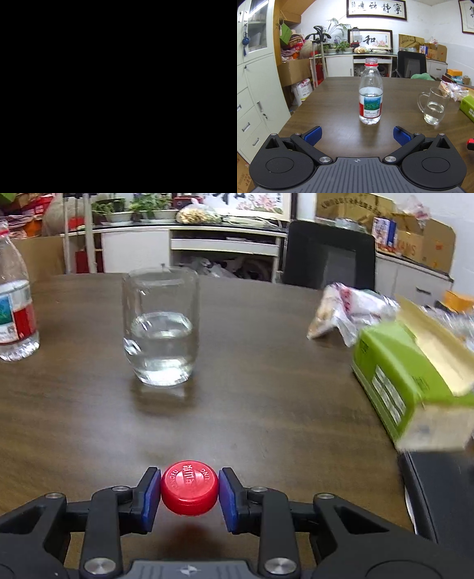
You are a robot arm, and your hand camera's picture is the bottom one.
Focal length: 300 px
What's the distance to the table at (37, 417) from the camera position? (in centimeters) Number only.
21.2
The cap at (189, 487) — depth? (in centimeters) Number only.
11.8
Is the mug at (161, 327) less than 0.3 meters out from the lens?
Yes
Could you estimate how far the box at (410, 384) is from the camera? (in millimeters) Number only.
212
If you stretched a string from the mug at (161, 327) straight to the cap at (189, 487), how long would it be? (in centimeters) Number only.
15.1
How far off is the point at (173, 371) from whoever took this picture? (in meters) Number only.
0.260
